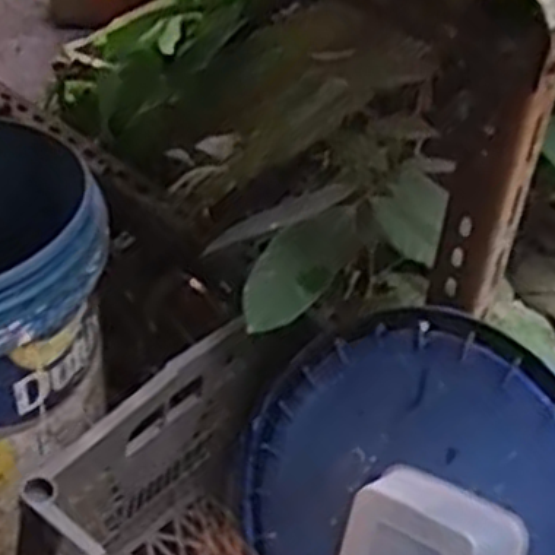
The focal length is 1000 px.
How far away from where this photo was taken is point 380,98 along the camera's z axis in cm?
155.1

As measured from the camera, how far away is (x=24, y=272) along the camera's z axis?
0.706m

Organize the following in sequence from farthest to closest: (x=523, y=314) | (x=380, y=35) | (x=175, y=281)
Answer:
(x=380, y=35) → (x=175, y=281) → (x=523, y=314)

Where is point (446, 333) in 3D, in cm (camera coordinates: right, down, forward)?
(11.4, 3.9, 69.8)

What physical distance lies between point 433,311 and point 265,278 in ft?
0.400

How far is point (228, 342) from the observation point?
75.5cm

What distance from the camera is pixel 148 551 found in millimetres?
811

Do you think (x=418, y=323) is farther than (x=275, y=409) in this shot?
No

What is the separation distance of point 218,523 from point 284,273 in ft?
0.736

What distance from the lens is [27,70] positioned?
1.982 m

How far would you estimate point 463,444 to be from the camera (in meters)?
0.681

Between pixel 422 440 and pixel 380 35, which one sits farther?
pixel 380 35

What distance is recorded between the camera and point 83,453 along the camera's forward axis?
653 millimetres

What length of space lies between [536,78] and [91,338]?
16.45 inches

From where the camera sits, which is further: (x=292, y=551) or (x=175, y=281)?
(x=175, y=281)

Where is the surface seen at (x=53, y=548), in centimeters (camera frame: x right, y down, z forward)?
(-14.2, 17.2, 62.2)

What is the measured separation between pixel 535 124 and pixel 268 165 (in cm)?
89.2

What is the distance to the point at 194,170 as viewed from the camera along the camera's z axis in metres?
1.102

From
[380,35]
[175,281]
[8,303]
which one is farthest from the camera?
[380,35]

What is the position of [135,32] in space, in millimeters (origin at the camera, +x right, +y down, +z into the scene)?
(-192, -327, 1349)

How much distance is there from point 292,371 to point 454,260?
160 millimetres

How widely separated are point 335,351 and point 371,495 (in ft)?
0.401

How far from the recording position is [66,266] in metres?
0.734
